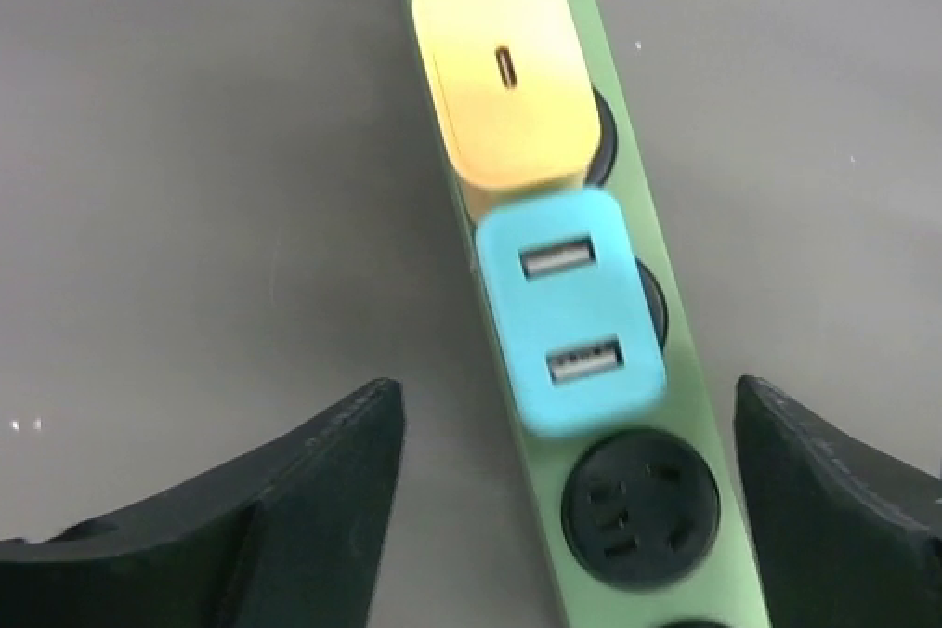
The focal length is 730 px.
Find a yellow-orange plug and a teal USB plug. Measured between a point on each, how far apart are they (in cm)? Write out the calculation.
Yellow-orange plug: pixel (497, 32), depth ≈ 12.7 cm
Teal USB plug: pixel (575, 329), depth ≈ 12.1 cm
Difference across the image ≈ 5.4 cm
Depth difference = 12.7 - 12.1 = 0.6 cm
Distance = sqrt(difference across the image^2 + depth difference^2) = sqrt(5.4^2 + 0.6^2) = 5.4 cm
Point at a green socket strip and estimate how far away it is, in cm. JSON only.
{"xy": [612, 619], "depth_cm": 16.5}
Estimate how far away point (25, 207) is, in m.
0.185
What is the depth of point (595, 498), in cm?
16.2
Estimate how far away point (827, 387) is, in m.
0.205
